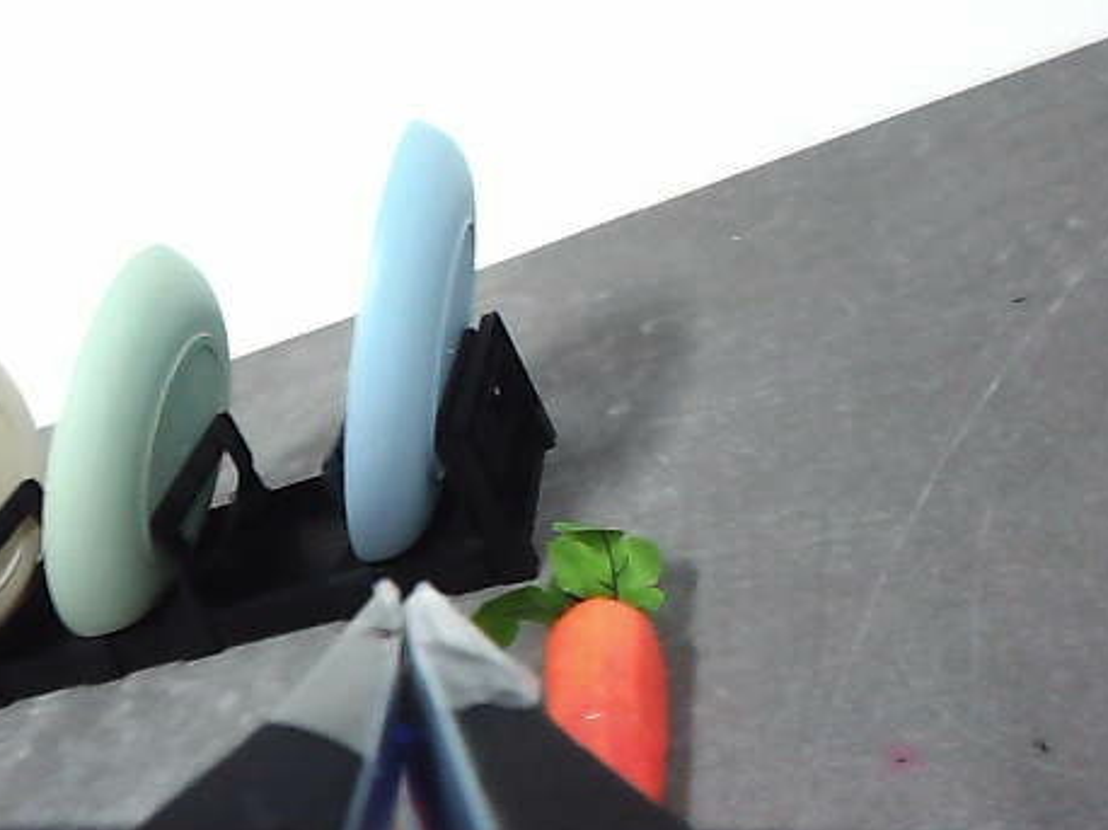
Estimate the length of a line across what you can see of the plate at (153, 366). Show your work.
Real size ~ 17.6 cm
Edge pixels: (69, 628), (191, 268)
Size in pixels = sqrt((191 - 69)**2 + (628 - 268)**2) = 380 px
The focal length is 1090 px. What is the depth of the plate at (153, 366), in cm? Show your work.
Depth = focal length * real size / size in pixels = 1090 * 17.6 / 380 = 50.5 cm
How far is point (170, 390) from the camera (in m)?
0.501
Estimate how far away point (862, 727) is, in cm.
33.8
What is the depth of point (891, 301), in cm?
53.6
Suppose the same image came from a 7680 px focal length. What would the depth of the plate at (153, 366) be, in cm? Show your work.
Depth = focal length * real size / size in pixels = 7680 * 17.6 / 380 = 355.7 cm
